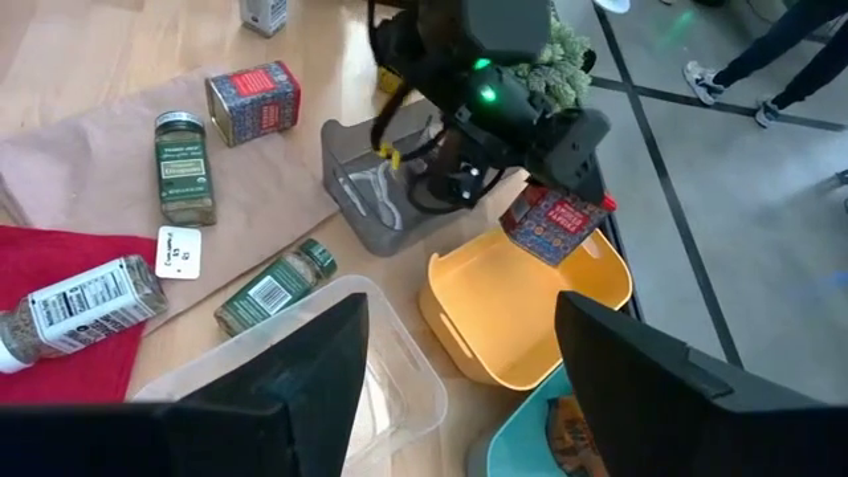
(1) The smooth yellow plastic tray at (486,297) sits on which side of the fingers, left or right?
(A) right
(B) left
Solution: A
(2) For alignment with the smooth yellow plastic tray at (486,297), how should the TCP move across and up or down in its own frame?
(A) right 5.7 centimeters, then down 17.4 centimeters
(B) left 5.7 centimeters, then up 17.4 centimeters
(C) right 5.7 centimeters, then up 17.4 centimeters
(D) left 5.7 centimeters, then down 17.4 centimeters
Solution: A
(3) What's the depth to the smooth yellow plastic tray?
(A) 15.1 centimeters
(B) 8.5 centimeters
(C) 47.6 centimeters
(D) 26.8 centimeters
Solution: C
